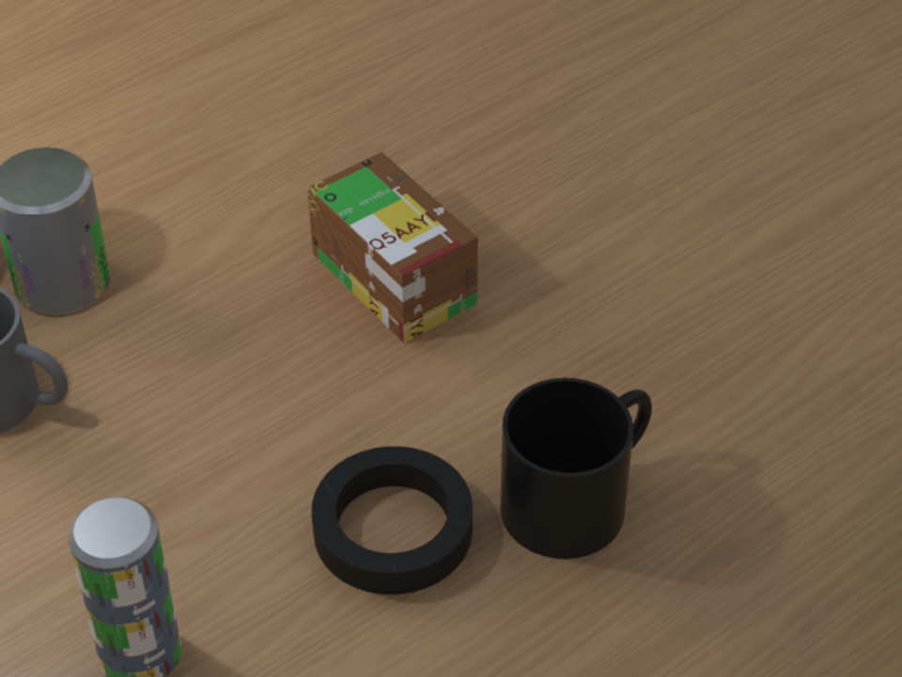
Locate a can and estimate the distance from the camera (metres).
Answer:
[52, 230], 1.315 metres

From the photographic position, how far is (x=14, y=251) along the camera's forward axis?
133.7cm

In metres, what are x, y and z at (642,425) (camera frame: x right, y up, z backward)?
(0.132, -0.060, -1.250)

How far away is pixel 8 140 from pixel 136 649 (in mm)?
571

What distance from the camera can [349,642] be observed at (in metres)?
1.173

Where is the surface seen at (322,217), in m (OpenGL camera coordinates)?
(-0.098, 0.092, -1.377)

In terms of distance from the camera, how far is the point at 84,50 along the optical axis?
63.35 inches

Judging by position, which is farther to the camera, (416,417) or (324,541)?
(416,417)

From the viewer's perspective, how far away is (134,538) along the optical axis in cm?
106.4

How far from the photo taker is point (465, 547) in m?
1.213

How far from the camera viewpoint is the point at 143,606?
1089 millimetres

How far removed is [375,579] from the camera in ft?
3.899

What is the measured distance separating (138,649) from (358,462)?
0.212 meters

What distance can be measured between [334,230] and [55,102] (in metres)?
0.337

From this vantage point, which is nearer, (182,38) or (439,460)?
(439,460)

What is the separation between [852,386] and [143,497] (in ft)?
1.699

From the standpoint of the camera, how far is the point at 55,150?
1344mm

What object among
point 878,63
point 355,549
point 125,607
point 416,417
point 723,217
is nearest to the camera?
point 125,607

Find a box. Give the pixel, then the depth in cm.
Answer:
(394, 246), 132.8 cm
